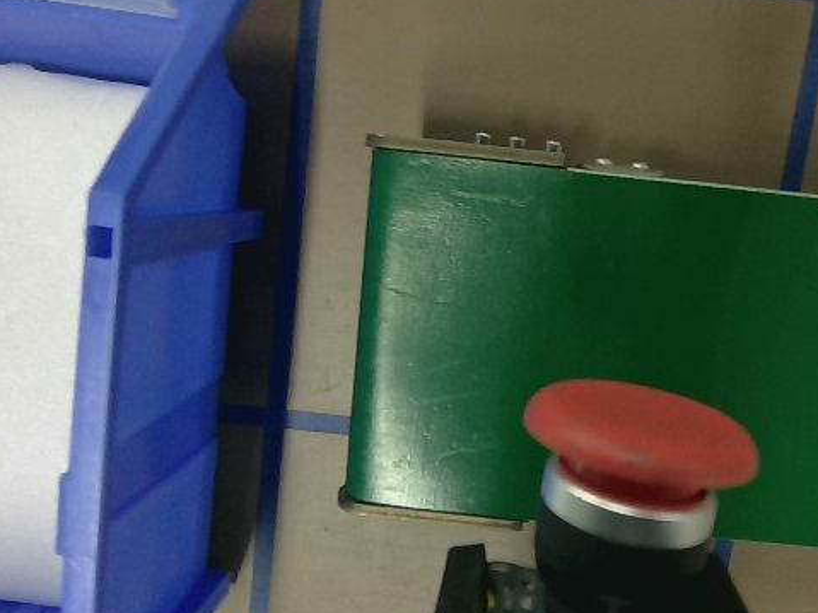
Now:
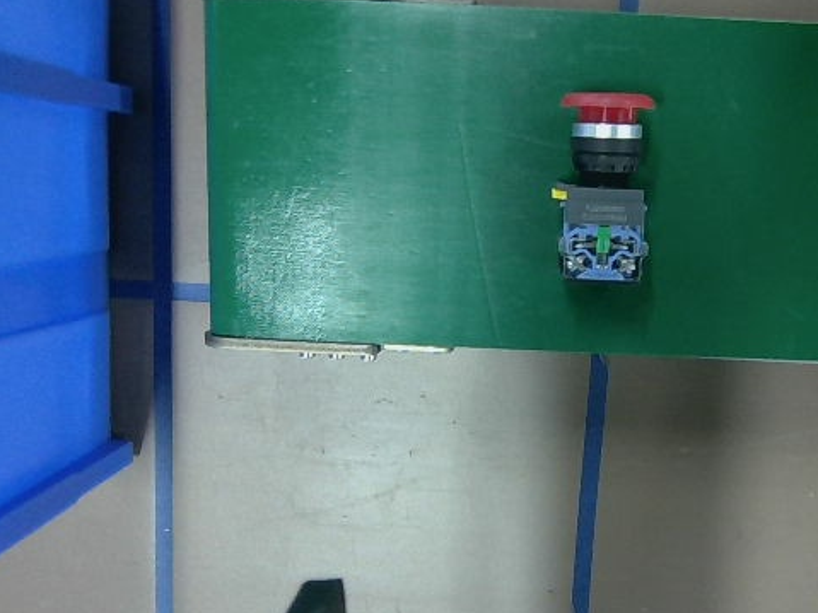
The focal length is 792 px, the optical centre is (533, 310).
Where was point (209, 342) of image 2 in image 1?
[342, 504]
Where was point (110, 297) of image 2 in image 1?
[219, 423]
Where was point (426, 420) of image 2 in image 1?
hidden
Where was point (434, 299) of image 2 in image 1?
hidden
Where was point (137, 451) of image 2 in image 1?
[233, 579]
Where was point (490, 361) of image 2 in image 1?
hidden
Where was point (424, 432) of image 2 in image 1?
hidden
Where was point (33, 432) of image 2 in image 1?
[148, 591]
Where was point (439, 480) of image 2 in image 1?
out of view
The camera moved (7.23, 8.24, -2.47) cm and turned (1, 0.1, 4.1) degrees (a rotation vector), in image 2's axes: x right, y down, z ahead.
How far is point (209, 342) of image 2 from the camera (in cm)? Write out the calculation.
In image 1: (342, 504)
Lens distortion: small
Corrected for the turn = (342, 504) rotated by (-1, -0.1, -4.1) degrees = (355, 532)
Disparity in y = 532 - 342 = 190 px
Pixels from centre = 532 - 310 = 222 px
Depth = (focal length * move down - pixels from centre * move ahead) / disparity = (792 * 8.24 - 222 * (-2.47)) / 190 = (6526.08 - (-548.34)) / 190 = 7074.42 / 190 = 37.2 cm
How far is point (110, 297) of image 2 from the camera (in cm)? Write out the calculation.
In image 1: (219, 423)
Lens distortion: small
Corrected for the turn = (219, 423) rotated by (-1, -0.1, -4.1) degrees = (226, 460)
Disparity in y = 460 - 297 = 163 px
Pixels from centre = 460 - 310 = 150 px
Depth = (focal length * move down - pixels from centre * move ahead) / disparity = (792 * 8.24 - 150 * (-2.47)) / 163 = (6526.08 - (-370.5)) / 163 = 6896.58 / 163 = 42.3 cm
